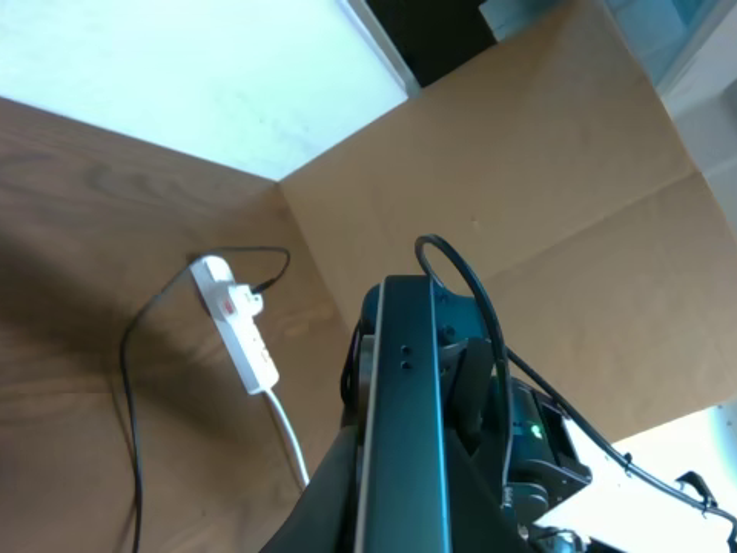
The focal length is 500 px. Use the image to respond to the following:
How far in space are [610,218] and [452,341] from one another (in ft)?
2.56

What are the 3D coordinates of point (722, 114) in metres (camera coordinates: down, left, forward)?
(-0.983, -2.145, 2.829)

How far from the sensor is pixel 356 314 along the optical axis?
110.2cm

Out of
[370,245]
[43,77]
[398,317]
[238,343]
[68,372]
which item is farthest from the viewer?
[370,245]

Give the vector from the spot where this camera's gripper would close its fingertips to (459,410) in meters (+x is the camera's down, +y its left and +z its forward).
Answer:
(0.035, -0.040, 0.157)

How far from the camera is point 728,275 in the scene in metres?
0.83

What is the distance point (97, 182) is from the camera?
25.48 inches

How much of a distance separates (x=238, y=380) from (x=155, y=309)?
0.499ft

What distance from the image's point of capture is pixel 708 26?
68.67 inches

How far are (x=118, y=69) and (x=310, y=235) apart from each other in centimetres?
55.9

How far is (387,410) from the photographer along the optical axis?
81mm

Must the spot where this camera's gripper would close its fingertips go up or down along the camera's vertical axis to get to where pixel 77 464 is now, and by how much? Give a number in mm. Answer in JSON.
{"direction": "down", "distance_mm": 131}

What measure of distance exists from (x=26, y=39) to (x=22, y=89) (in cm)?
8.1

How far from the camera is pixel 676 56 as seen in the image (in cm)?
205.5

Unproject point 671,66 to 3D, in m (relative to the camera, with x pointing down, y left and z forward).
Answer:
(-0.953, -1.377, 2.142)

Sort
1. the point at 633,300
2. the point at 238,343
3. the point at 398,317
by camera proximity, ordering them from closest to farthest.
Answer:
the point at 398,317, the point at 238,343, the point at 633,300

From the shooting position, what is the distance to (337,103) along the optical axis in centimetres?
92.0

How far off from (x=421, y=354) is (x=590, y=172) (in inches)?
36.66

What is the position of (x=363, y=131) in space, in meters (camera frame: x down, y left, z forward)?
(-0.307, 0.009, 1.063)

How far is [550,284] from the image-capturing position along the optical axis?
93.9 cm

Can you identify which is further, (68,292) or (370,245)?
(370,245)

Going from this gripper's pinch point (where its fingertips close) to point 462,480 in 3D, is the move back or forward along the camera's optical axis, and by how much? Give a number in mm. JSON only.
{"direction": "back", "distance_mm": 24}

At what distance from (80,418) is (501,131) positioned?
0.82m

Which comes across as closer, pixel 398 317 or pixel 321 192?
pixel 398 317

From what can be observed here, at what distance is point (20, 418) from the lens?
0.43m

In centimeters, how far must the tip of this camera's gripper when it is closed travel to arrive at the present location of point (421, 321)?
2.5
